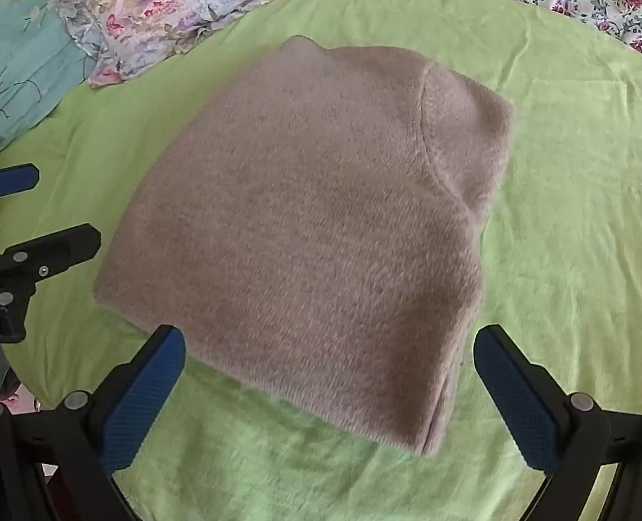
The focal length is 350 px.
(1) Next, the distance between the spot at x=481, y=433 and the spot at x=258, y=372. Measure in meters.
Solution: 0.129 meters
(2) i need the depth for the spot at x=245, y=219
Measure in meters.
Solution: 0.199 meters
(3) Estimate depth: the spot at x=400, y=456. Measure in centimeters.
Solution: 16.6 centimeters
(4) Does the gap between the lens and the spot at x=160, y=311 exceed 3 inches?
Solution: Yep
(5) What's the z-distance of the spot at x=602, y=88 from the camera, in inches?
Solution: 10.7 inches
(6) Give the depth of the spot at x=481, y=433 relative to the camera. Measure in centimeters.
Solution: 16.5 centimeters
